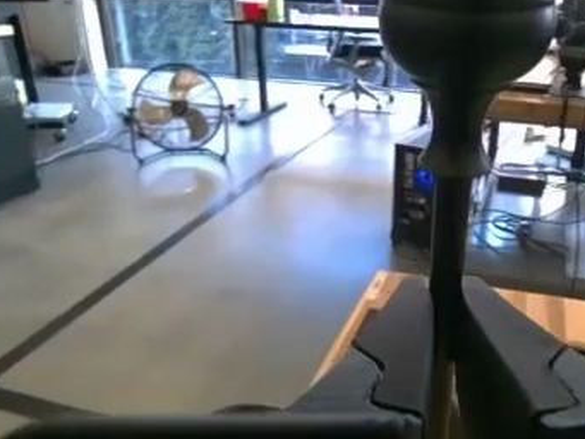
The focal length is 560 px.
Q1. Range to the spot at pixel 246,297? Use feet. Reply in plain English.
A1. Seen from the camera, the spot at pixel 246,297 lies at a depth of 7.4 feet.

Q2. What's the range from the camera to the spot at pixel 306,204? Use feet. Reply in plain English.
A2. The image puts the spot at pixel 306,204 at a depth of 10.0 feet.

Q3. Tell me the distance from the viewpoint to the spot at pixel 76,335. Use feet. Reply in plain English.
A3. The spot at pixel 76,335 is at a depth of 7.0 feet.

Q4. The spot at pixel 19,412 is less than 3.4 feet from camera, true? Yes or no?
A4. No.

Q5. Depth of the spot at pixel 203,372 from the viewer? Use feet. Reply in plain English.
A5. Measured from the camera, the spot at pixel 203,372 is 6.1 feet away.

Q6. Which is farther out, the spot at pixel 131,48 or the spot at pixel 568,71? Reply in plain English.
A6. Between the spot at pixel 131,48 and the spot at pixel 568,71, the more distant from the lens is the spot at pixel 131,48.

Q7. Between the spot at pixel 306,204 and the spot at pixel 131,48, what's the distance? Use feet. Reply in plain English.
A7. The segment joining the spot at pixel 306,204 and the spot at pixel 131,48 has a length of 9.9 feet.

